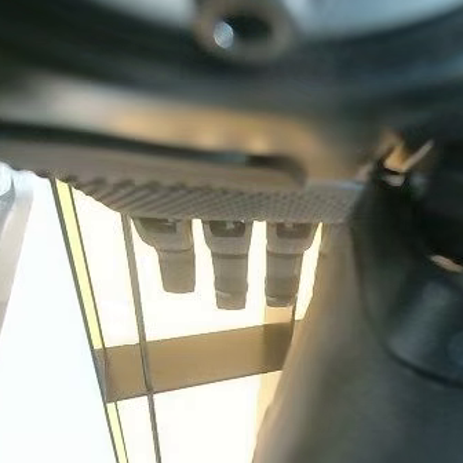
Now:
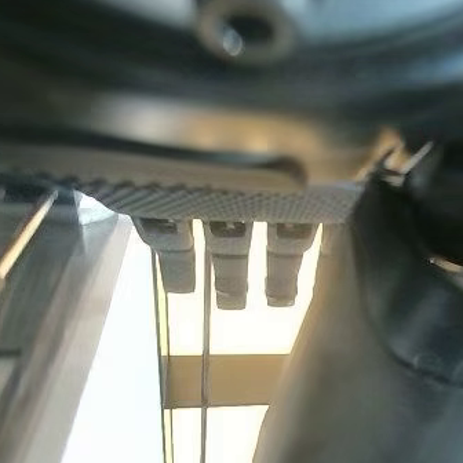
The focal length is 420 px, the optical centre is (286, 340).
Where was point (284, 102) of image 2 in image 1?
on the gripper
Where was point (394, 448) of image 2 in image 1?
on the gripper
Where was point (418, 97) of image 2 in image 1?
on the gripper
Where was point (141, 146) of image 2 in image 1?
on the gripper
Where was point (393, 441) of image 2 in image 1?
on the gripper
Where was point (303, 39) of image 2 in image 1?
on the gripper
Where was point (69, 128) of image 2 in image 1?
on the gripper
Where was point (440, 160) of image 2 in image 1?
on the gripper
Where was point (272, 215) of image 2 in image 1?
on the gripper
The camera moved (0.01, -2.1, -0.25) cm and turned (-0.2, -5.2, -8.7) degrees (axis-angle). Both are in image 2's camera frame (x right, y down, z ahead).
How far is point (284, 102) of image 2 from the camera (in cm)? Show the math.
Match in image 1: it moves with the camera, so can't triangulate
Estimated depth: about 4.6 cm
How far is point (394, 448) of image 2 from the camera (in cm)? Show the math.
Match in image 1: it moves with the camera, so can't triangulate
Estimated depth: about 6.0 cm
